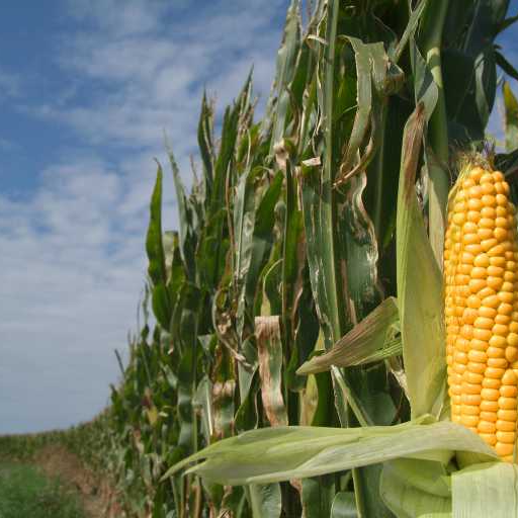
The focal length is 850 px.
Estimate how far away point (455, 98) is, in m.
0.666
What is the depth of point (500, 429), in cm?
48.7
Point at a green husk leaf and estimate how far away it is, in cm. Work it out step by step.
Pixel: (329, 449)
Edges: (168, 470), (478, 437)
Size in pixels = √((478 − 168)² + (470 − 437)²) = 312 px
True size ≈ 17.8 cm
Depth = focal length × true size / size in pixels = 850 × 17.8 / 312 = 48.5 cm
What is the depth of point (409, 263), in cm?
53.9
